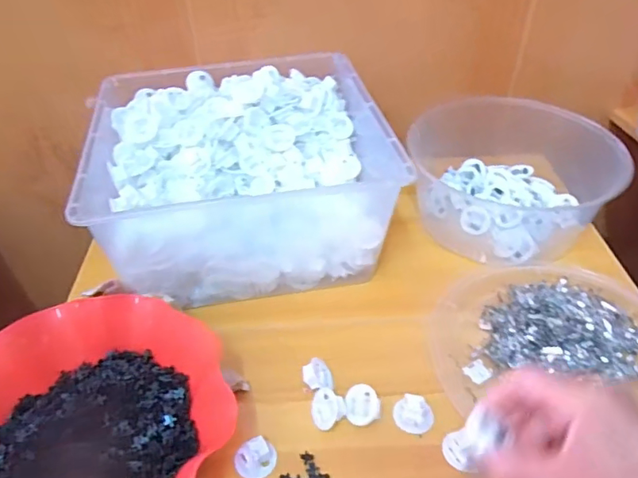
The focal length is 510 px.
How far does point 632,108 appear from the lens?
76.3cm

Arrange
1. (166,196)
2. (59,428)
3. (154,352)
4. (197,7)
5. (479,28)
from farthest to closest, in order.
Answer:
(479,28) → (197,7) → (166,196) → (154,352) → (59,428)

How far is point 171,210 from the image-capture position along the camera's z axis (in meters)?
0.466

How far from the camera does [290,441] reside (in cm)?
41.0

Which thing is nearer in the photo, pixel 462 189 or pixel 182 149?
pixel 182 149

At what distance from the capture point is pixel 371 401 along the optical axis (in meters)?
0.420

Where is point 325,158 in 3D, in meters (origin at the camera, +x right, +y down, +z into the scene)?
(0.007, -0.089, 0.575)

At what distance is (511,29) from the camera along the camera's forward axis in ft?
2.277

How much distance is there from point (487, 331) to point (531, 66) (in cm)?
43.0

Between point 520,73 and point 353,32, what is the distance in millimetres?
251

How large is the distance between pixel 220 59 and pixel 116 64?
12.4 centimetres

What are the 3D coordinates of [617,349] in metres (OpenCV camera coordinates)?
(0.262, 0.097, 0.454)

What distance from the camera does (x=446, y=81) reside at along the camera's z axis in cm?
73.2

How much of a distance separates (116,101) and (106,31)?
87 millimetres

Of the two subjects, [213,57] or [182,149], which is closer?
[182,149]

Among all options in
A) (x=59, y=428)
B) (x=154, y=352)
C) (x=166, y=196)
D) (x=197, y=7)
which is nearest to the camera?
(x=59, y=428)

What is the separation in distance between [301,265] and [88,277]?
9.07 inches

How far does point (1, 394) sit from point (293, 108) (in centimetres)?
39.8

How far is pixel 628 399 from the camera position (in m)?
0.282

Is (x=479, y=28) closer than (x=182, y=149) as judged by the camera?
No

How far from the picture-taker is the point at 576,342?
461mm

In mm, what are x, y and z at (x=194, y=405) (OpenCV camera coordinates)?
(-99, 133, 404)

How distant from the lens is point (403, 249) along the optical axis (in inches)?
22.72
